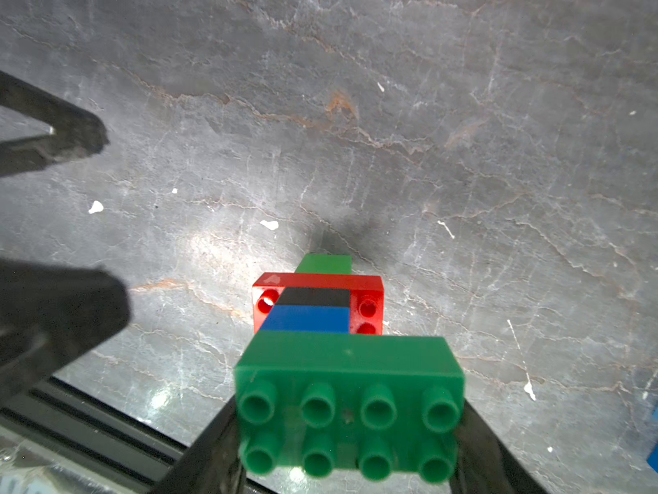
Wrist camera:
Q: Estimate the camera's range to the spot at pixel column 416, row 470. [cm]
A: 7.9 cm.
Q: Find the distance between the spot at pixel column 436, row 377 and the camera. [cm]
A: 7.3 cm.
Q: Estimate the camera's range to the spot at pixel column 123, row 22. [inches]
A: 6.6 in.
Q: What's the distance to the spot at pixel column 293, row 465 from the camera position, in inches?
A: 3.2 in.
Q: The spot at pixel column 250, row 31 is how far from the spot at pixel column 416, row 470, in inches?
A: 8.1 in.
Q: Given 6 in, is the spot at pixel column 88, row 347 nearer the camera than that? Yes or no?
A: Yes.
